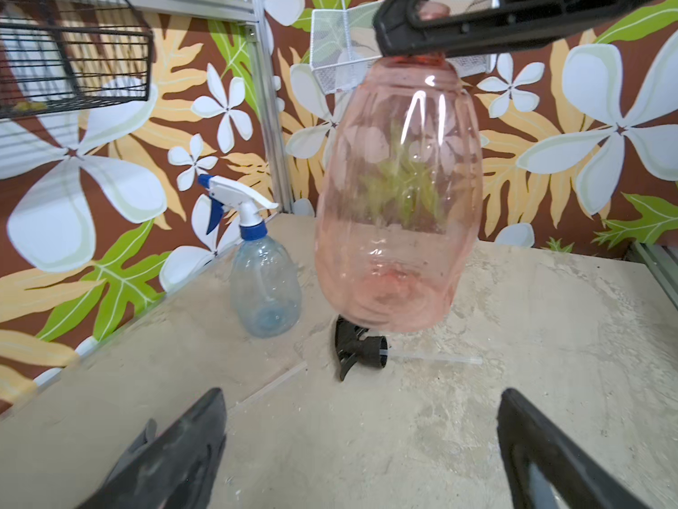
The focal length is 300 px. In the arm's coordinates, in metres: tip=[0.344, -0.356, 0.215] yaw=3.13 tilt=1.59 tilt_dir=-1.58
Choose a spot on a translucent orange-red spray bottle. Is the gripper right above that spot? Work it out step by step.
Translucent orange-red spray bottle: at (398, 192)
Going straight down, the gripper lands: below the image
Offset right in the image ≈ 0.018 m
Offset up in the image ≈ 0.063 m
Image right, in the arm's axes = (cos(yaw), sin(yaw)) = (cos(3.13), sin(3.13)) = (-1.000, 0.012)
Image up, in the arm's axes = (-sin(yaw), cos(yaw)) = (-0.012, -1.000)
Move = offset right · image right + offset up · image up = 0.018 · (-1.000, 0.012) + 0.063 · (-0.012, -1.000) = (-0.019, -0.063) m
Goal = tip + move = (0.344, -0.356) + (-0.019, -0.063) = (0.325, -0.419) m
Length of the move = √((-0.019)² + (-0.063)²) = 0.066 m
Lined up (within 0.02 m)? 0.066 ≥ 0.02, so no
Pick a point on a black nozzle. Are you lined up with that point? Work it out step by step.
Black nozzle: at (359, 352)
Going straight down, the gripper lands: below the image
Offset right in the image ≈ -0.016 m
Offset up in the image ≈ 0.194 m
Image right, in the arm's axes = (cos(yaw), sin(yaw)) = (cos(3.13), sin(3.13)) = (-1.000, 0.012)
Image up, in the arm's axes = (-sin(yaw), cos(yaw)) = (-0.012, -1.000)
Move = offset right · image right + offset up · image up = -0.016 · (-1.000, 0.012) + 0.194 · (-0.012, -1.000) = (0.014, -0.194) m
Goal = tip + move = (0.344, -0.356) + (0.014, -0.194) = (0.358, -0.550) m
Length of the move = √(0.014² + (-0.194)²) = 0.195 m
Lined up (within 0.02 m)? 0.195 ≥ 0.02, so no
